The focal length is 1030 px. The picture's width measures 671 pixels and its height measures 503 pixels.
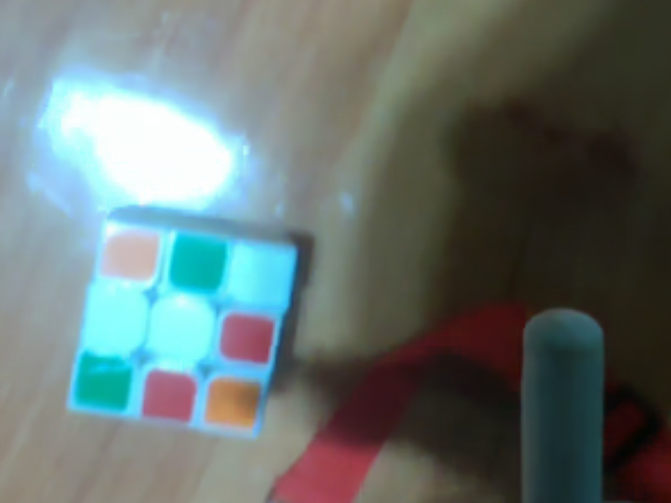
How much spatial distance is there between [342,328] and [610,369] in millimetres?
96

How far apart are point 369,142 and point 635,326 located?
0.11 metres

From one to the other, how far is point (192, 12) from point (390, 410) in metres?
0.15

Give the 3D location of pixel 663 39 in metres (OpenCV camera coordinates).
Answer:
(0.111, -0.071, 0.349)

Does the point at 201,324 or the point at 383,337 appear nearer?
the point at 201,324

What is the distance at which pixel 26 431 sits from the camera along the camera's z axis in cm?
34.7

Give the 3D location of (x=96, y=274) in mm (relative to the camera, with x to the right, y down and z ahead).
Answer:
(-66, 6, 288)

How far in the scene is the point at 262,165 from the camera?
0.34 metres

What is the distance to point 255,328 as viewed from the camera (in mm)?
292

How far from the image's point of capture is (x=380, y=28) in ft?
1.12

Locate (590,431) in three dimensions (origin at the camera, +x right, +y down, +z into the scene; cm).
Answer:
(4.0, 2.8, 16.0)

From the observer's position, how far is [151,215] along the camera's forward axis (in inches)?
12.48

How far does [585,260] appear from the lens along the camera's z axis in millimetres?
354

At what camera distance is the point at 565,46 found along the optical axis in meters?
0.35

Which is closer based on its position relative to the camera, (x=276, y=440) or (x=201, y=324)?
(x=201, y=324)

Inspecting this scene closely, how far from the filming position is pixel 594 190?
1.155 ft

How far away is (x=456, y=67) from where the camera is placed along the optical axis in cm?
34.5

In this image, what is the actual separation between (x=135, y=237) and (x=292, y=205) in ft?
0.24

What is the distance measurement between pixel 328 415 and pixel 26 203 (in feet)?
0.40

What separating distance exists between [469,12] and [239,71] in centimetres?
7.8
